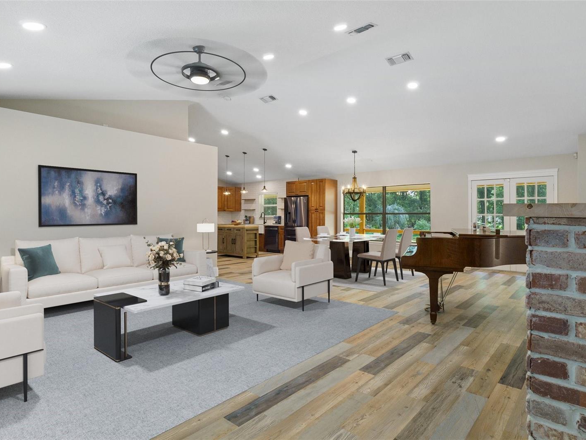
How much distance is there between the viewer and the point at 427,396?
2240 millimetres

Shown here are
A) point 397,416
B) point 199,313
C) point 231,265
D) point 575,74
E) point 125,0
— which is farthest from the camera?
point 231,265

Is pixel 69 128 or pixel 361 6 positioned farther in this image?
pixel 69 128

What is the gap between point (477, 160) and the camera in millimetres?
7283

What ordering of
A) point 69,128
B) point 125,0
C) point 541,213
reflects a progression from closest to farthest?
point 541,213 < point 125,0 < point 69,128

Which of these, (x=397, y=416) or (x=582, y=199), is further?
(x=582, y=199)

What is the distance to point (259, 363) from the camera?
2756mm

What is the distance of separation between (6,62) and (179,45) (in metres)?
1.84

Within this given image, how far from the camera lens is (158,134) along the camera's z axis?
639cm

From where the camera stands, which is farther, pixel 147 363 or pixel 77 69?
pixel 77 69

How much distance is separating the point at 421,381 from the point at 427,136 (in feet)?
16.8

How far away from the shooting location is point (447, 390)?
230 centimetres

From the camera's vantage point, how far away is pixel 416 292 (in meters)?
5.22

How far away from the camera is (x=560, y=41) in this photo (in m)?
3.57

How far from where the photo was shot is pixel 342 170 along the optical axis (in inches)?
367

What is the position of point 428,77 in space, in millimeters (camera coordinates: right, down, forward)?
(1777, -1865, 4569)

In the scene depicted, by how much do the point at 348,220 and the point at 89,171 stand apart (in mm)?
4809

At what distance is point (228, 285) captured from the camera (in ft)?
12.7

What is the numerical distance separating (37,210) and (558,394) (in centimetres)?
571

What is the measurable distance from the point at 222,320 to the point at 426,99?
4197mm

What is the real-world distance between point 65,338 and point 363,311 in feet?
10.2

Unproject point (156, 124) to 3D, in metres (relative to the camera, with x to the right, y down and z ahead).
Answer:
(-2.46, -1.73, 6.36)

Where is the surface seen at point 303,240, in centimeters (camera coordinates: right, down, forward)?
(17, 33, 572)
